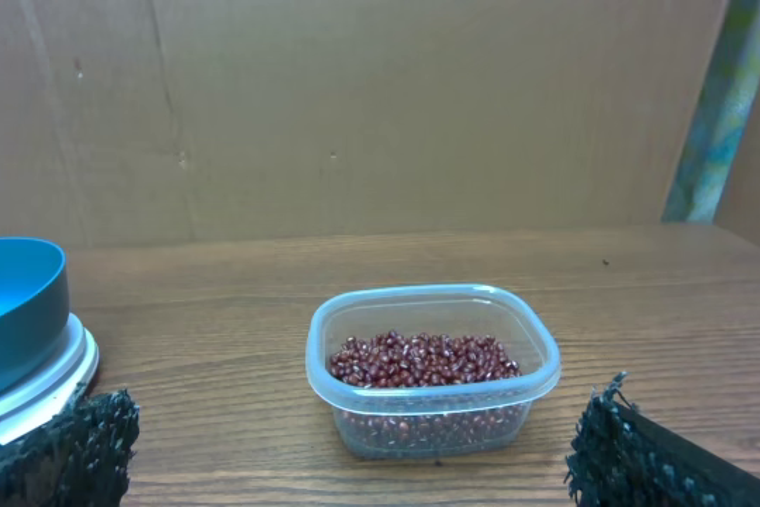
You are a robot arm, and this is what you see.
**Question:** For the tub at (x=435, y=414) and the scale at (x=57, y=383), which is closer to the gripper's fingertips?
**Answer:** the tub

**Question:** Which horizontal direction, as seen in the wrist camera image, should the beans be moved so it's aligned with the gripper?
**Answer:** left

